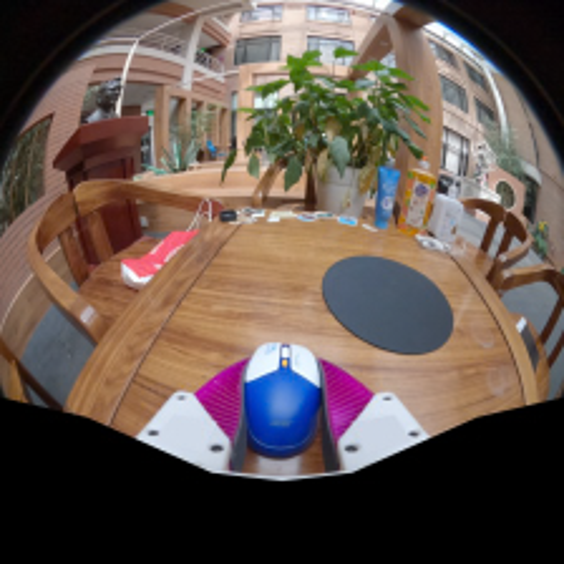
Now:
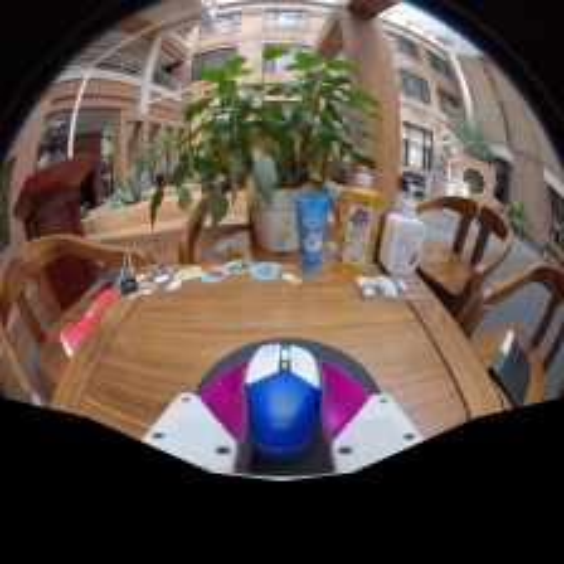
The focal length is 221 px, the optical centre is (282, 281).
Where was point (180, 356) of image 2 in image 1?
[299, 259]
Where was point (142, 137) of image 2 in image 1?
[184, 112]
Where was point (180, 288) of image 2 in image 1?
[279, 222]
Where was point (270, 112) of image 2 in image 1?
[341, 101]
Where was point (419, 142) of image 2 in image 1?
[456, 147]
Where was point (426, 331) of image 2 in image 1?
[465, 275]
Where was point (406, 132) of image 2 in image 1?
[445, 136]
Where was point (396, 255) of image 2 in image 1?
[442, 225]
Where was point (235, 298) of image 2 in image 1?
[331, 232]
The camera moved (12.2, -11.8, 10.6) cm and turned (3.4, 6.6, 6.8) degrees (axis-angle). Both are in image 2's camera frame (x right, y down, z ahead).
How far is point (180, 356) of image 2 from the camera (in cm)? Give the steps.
In image 1: (299, 259)
Lens distortion: too large to triangulate
Estimated depth ≈ 26.4 cm
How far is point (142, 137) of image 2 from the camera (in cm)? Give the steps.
In image 1: (184, 112)
Lens distortion: too large to triangulate
Estimated depth ≈ 395.7 cm
